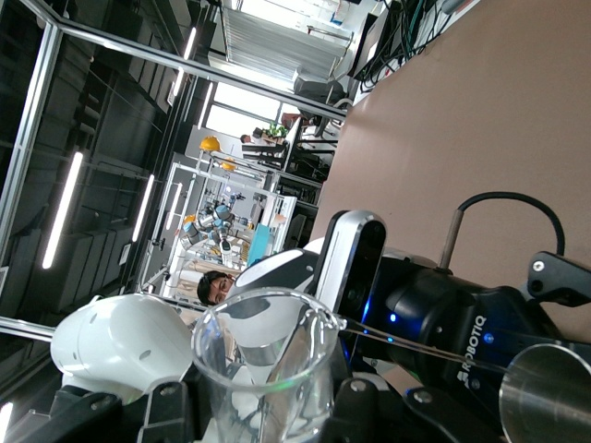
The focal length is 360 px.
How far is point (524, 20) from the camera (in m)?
0.49
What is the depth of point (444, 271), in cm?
26.4
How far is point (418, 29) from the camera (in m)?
0.92
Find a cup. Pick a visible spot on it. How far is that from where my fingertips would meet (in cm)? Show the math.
Where the fingertips would meet: pixel (274, 353), depth ~ 16.4 cm
Cup: pixel (263, 345), depth ~ 15.2 cm
Forward = object depth - fingertip depth = 15.2 - 16.4 = -1.2 cm
Right of the fingertips ~ -0.4 cm
Down from the fingertips ~ -0.8 cm
Distance = sqrt(forward**2 + right**2 + down**2) = sqrt((-1.2)**2 + (-0.4)**2 + (-0.8)**2) = 1.5 cm
